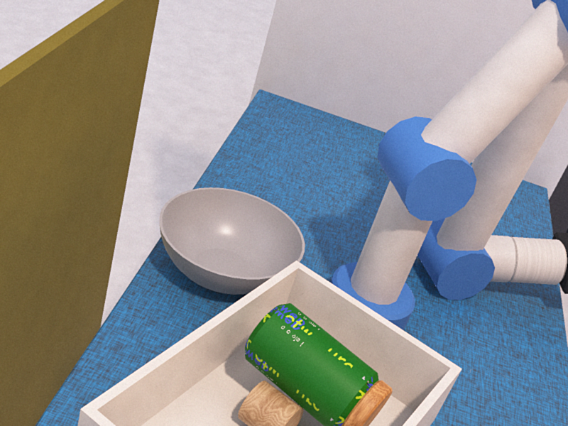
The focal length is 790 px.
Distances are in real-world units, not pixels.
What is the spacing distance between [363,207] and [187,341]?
46.8 centimetres

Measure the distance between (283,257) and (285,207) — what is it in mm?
149

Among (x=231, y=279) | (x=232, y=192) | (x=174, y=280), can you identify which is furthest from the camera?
(x=232, y=192)

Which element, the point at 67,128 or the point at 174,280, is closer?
the point at 174,280

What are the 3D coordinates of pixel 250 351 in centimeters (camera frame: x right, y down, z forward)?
(-3.1, 12.5, 71.9)

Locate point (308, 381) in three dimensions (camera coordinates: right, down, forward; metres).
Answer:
(0.021, 0.148, 0.694)

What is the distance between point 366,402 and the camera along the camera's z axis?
0.682 metres

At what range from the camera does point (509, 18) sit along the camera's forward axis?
46.54 inches

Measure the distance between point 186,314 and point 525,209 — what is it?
24.64 inches

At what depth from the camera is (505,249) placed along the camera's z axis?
0.967 meters

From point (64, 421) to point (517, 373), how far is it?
500 millimetres

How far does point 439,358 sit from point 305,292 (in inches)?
6.08

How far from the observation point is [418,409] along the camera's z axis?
2.296ft

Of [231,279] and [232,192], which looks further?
[232,192]

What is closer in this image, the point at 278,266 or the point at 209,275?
the point at 209,275

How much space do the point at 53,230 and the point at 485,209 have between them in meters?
0.645

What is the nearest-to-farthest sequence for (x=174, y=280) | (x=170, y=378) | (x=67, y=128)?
(x=170, y=378)
(x=174, y=280)
(x=67, y=128)

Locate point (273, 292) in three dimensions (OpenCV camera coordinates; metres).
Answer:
(-0.010, 0.080, 0.799)

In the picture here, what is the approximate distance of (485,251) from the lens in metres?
0.955

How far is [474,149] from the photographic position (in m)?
0.775

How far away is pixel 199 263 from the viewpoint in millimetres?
902

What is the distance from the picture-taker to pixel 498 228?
1.154m

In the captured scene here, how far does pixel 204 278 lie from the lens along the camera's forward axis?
2.699ft
